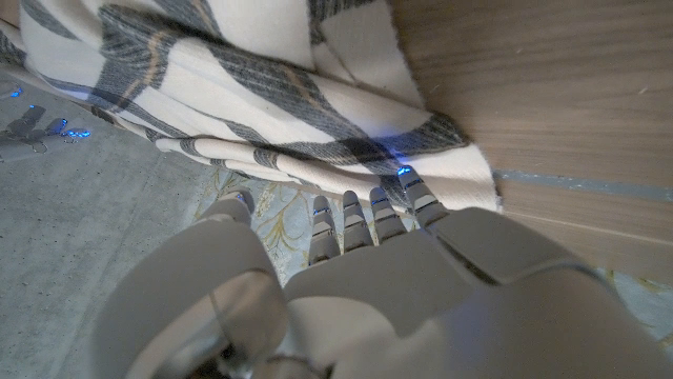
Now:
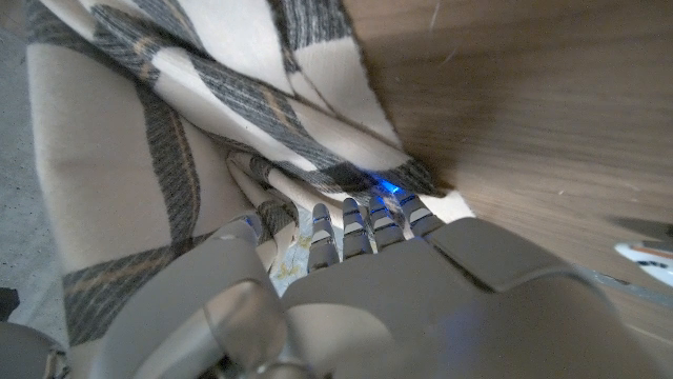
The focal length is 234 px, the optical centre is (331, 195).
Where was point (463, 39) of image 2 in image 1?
out of view
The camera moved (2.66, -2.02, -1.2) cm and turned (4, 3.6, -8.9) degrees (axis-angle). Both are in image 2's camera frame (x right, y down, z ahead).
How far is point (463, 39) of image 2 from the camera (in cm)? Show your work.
Same point in image 1: out of view, so can't triangulate
Depth by eye ≈ 7.1 cm
